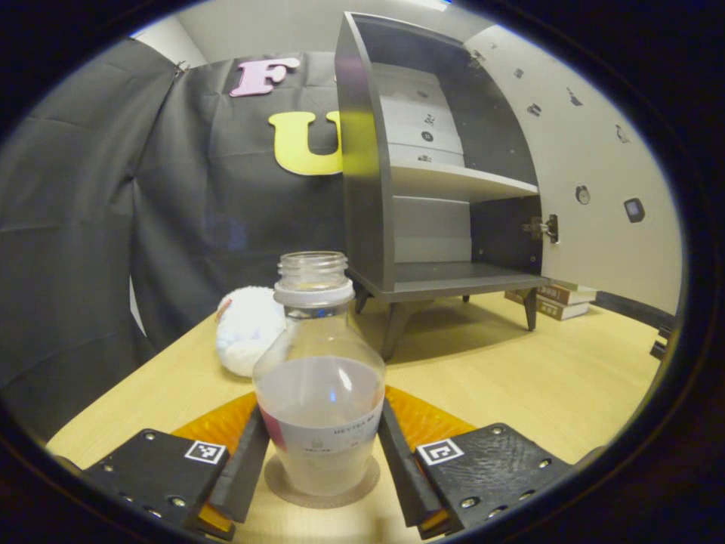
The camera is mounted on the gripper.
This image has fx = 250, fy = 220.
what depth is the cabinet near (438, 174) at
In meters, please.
0.368 m

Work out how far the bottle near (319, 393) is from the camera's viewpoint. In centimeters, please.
8.5 cm

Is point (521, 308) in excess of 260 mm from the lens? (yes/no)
yes

